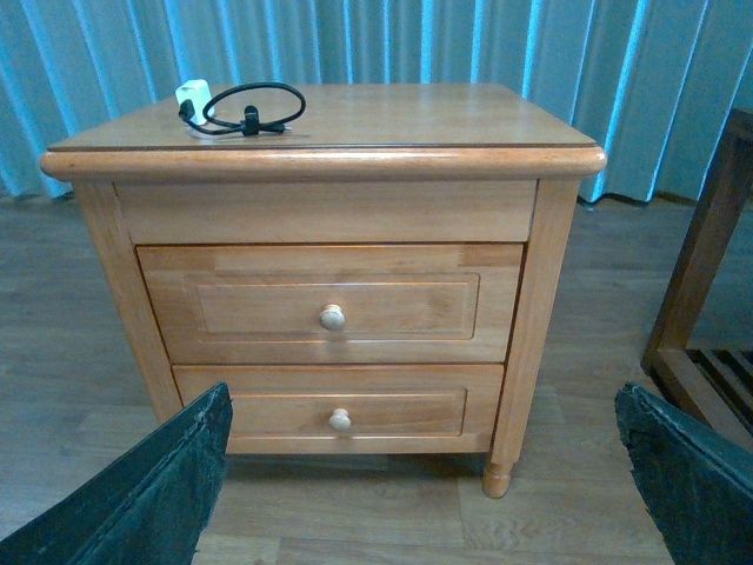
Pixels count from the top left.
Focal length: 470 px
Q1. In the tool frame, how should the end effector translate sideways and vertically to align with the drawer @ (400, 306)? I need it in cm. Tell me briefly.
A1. Move 1.5 cm right and 18.7 cm down.

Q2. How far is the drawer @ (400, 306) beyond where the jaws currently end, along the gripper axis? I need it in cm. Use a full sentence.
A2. Ignoring sideways offset, the drawer @ (400, 306) is ahead of the fingertips along the gripper's pointing direction by 33.1 cm.

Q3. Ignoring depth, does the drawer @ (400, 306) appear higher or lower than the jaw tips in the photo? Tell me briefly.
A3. The drawer @ (400, 306) is higher in the photo.

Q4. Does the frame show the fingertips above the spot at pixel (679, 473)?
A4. Yes.

